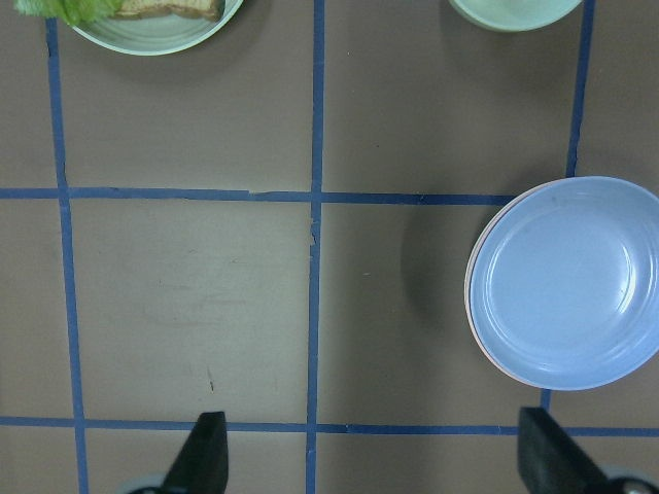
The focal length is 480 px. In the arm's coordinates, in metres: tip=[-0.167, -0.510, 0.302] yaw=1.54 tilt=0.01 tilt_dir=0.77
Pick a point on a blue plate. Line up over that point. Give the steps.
Blue plate: at (561, 293)
Spot straight below the gripper: (344, 268)
Error right in the image ≈ 0.214 m
Error up in the image ≈ -0.029 m
Image right, in the arm's axes = (cos(yaw), sin(yaw)) = (cos(1.54), sin(1.54)) = (0.031, 1.000)
Image up, in the arm's axes = (-sin(yaw), cos(yaw)) = (-1.000, 0.031)
Move = error right · image right + error up · image up = 0.214 · (0.031, 1.000) + (-0.029) · (-1.000, 0.031) = (0.036, 0.213) m
Target = tip + move = (-0.167, -0.510) + (0.036, 0.213) = (-0.131, -0.297) m
Distance to move = √(0.036² + 0.213²) = 0.216 m
Lined up to begin with (within 0.02 m)? 0.216 ≥ 0.02, so no
